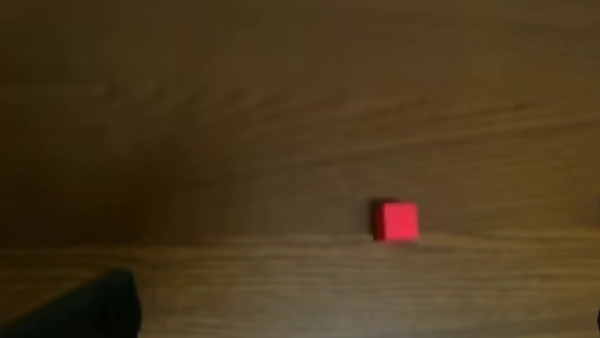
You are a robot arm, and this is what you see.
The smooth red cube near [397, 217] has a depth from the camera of 36.4 cm.
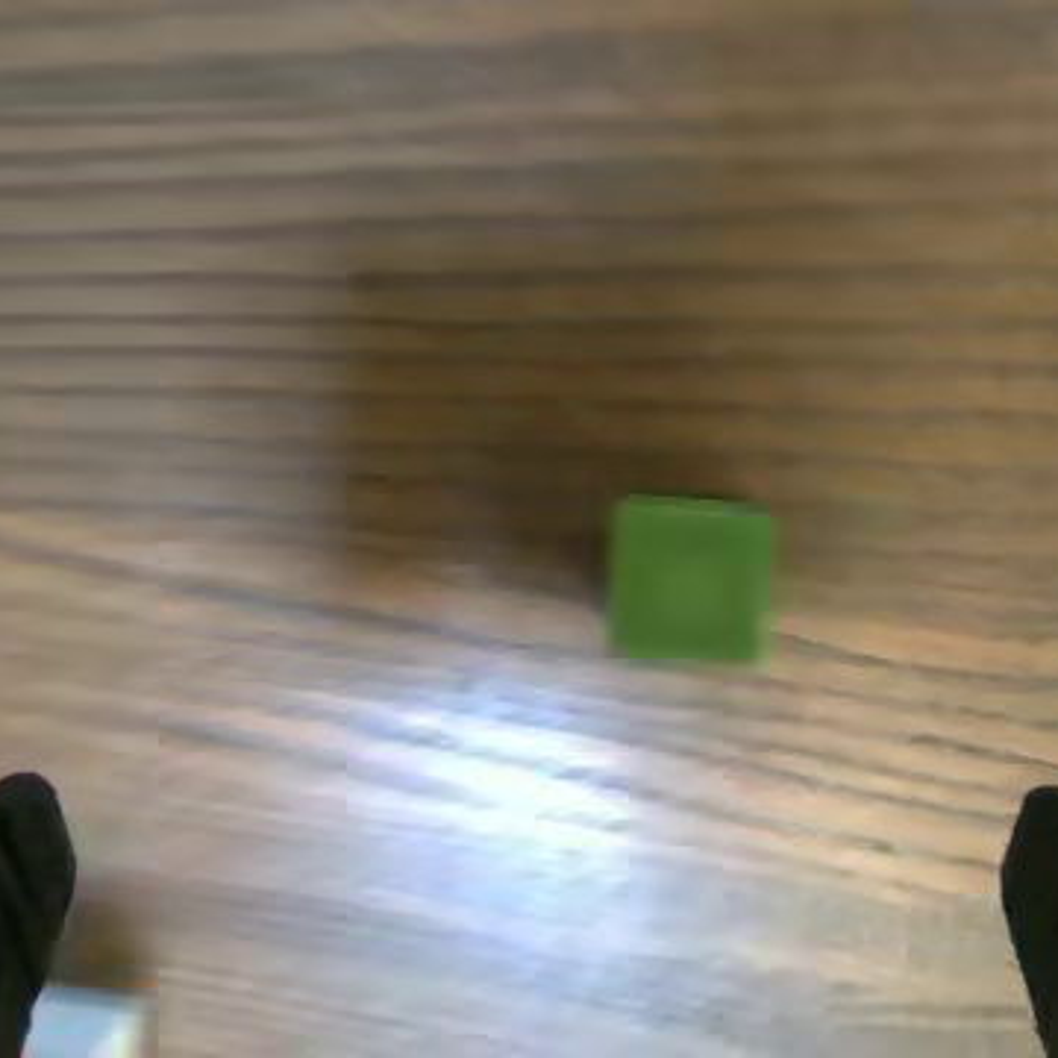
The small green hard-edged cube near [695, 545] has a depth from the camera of 16.7 cm.
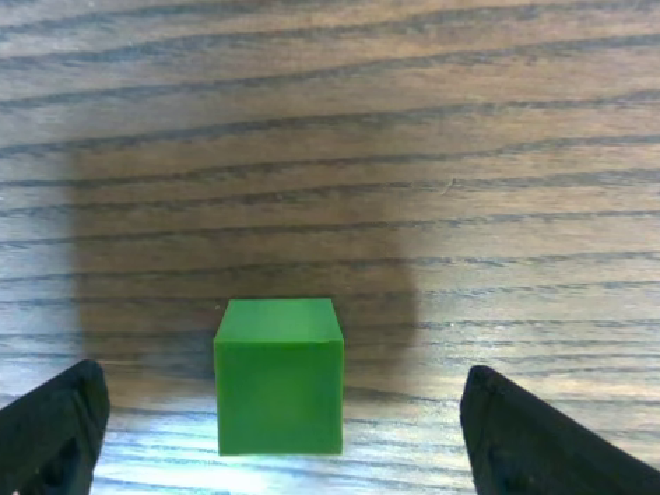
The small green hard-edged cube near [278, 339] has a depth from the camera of 9.6 cm.
